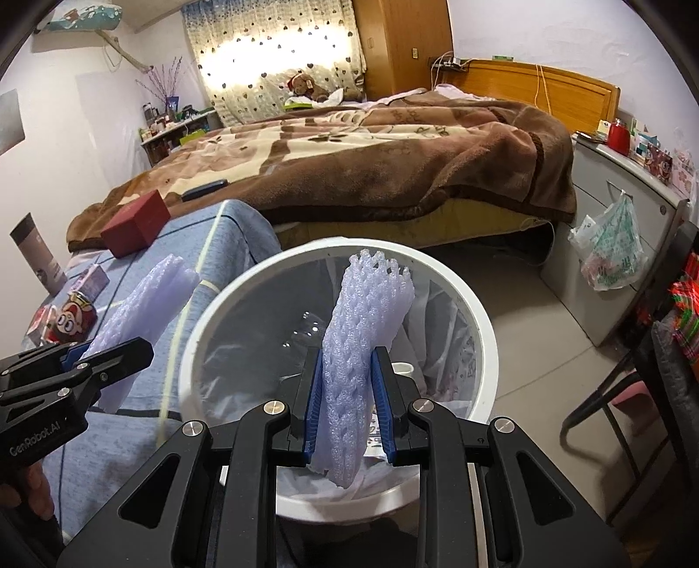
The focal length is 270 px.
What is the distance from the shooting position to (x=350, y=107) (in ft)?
4.427

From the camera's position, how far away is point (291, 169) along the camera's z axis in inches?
22.84

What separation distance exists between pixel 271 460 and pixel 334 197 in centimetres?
56.7

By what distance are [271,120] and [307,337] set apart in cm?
165.8

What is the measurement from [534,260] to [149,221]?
118.3 centimetres

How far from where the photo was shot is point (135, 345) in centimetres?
11.3

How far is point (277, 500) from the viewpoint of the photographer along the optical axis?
0.109 meters

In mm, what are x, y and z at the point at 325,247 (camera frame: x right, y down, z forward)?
(-17, -41, 265)

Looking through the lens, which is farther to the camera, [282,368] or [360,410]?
[282,368]

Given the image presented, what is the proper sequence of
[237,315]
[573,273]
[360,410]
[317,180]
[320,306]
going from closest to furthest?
1. [360,410]
2. [237,315]
3. [320,306]
4. [317,180]
5. [573,273]

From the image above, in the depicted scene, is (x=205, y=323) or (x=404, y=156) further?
(x=404, y=156)

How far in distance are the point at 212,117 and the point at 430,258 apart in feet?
8.227

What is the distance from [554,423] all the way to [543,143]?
0.771m

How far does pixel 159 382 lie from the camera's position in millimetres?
175

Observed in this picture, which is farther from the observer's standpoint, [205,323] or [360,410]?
[205,323]

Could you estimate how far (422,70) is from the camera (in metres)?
1.406

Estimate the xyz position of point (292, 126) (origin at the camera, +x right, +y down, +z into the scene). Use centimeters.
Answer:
(-22.4, -74.0, 104.3)

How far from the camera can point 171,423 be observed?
0.151m

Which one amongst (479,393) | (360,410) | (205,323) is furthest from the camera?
(205,323)

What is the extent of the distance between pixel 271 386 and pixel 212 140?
154.6 cm

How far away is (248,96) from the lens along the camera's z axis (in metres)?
1.947

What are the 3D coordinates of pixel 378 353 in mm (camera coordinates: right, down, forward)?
(15, 26, 107)

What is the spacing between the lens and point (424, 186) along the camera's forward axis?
1.900 feet
